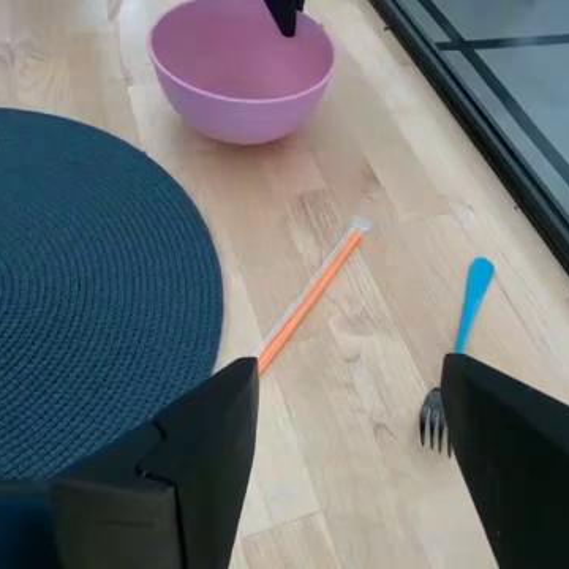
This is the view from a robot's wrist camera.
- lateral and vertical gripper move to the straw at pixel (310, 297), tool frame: Left 0.3 cm and down 8.0 cm
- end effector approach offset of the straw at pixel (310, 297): 24.5 cm
